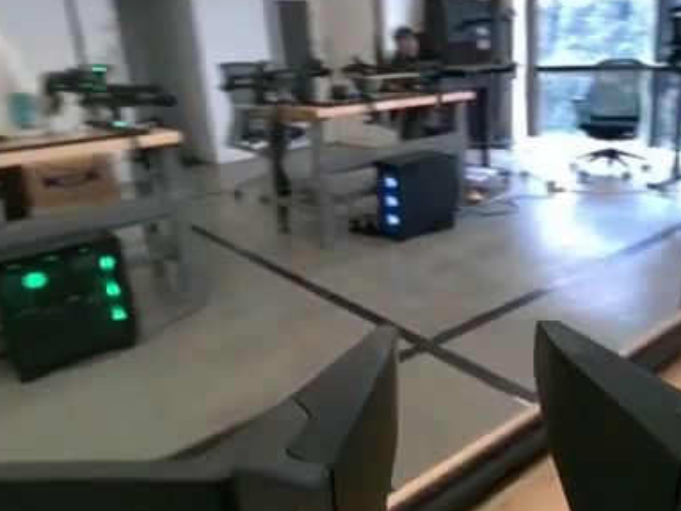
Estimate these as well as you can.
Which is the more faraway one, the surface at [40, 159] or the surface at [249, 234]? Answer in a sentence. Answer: I think the surface at [249, 234].
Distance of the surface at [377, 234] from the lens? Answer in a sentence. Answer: It's 12.1 ft away.
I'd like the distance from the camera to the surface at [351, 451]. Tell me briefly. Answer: 0.2 ft or so.
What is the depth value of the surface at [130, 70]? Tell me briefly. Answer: 20.5 ft.
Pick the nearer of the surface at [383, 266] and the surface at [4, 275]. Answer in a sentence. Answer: The surface at [4, 275] is closer to the camera.
